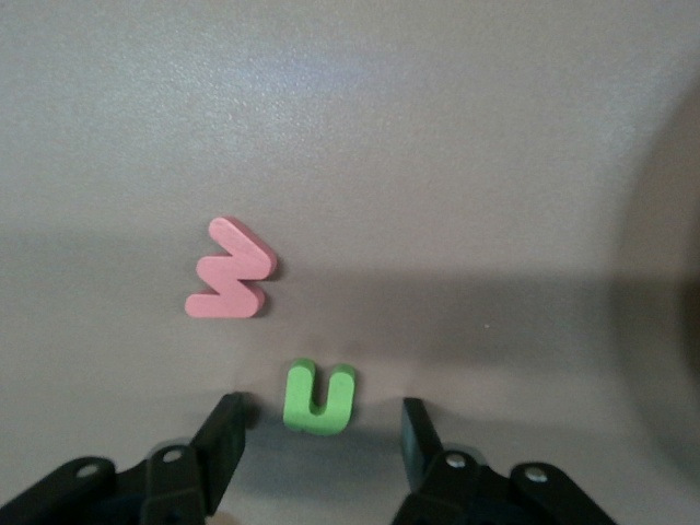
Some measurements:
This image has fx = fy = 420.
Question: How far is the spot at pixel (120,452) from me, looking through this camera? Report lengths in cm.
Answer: 16.2 cm, roughly.

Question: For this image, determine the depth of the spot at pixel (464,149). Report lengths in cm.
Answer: The camera is 13.8 cm from the spot at pixel (464,149).

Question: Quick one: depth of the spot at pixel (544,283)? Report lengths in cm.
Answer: That's 14.2 cm.

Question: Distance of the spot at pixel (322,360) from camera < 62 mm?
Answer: no

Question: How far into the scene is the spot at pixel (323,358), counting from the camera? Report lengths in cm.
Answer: Roughly 15.1 cm from the viewpoint.

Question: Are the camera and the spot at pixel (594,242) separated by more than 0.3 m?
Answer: no

